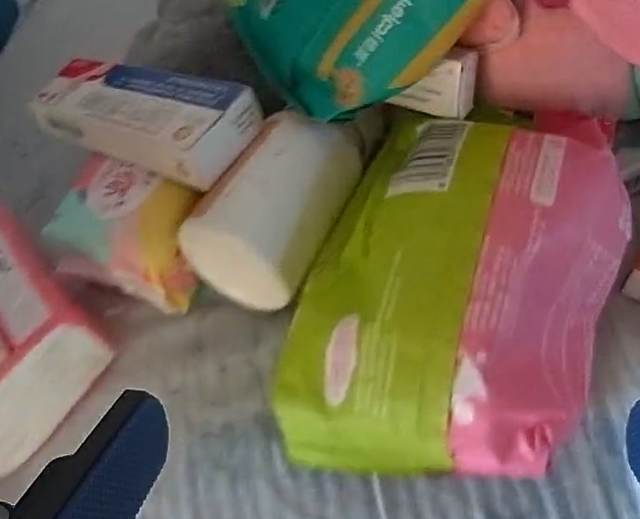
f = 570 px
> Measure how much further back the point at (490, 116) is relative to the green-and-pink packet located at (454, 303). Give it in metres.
about 0.048 m
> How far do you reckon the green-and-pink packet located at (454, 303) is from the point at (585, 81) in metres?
about 0.097 m
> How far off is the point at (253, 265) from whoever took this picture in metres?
about 0.208 m
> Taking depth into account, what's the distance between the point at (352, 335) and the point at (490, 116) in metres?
about 0.104 m
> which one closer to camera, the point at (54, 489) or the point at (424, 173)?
the point at (54, 489)
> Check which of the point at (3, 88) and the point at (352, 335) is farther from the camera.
the point at (3, 88)
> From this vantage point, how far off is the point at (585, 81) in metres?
about 0.182 m
